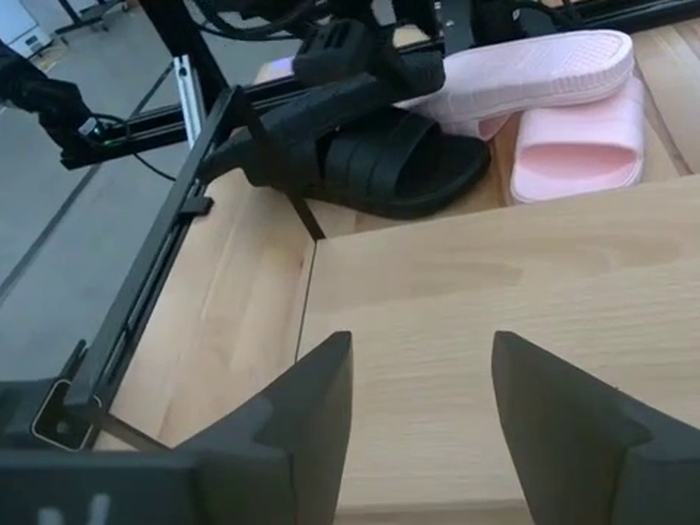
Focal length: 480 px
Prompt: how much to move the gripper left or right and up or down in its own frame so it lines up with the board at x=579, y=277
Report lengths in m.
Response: Right 0.106 metres, down 0.050 metres.

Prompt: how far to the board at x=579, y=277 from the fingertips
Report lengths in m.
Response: Approximately 0.206 metres.

